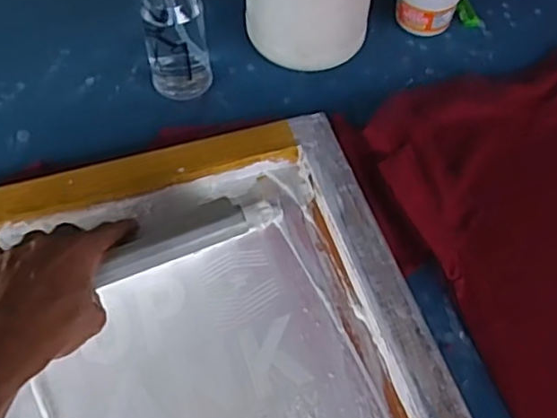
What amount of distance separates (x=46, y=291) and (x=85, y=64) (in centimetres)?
40.6

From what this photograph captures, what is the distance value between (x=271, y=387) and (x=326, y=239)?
15.9 centimetres

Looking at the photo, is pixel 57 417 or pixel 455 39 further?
pixel 455 39

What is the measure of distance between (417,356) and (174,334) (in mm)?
219

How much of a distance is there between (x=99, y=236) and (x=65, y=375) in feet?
0.459

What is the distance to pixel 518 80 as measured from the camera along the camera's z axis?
0.764m

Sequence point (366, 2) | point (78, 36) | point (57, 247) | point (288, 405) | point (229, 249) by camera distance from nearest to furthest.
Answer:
1. point (57, 247)
2. point (288, 405)
3. point (229, 249)
4. point (366, 2)
5. point (78, 36)

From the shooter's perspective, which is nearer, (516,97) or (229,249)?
(229,249)

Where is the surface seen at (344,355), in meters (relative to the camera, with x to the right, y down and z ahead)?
(0.061, 0.134, 0.579)

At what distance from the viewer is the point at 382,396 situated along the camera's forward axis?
0.557 metres

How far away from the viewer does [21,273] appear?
1.529ft

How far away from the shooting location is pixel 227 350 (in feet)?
1.907

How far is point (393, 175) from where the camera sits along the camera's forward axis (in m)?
0.656

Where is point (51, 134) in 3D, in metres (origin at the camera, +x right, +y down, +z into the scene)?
(-0.250, -0.083, 0.733)

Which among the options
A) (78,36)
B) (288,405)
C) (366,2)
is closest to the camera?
(288,405)

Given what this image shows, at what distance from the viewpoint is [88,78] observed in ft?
2.525

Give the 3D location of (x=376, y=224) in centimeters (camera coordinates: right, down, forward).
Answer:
(9.7, 1.5, 61.6)

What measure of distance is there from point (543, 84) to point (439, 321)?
368 mm

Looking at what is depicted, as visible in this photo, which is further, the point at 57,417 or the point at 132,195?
the point at 132,195

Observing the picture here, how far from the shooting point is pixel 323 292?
0.613m

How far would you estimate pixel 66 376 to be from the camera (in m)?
0.574

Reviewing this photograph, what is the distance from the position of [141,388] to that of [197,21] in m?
0.380

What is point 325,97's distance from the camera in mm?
745
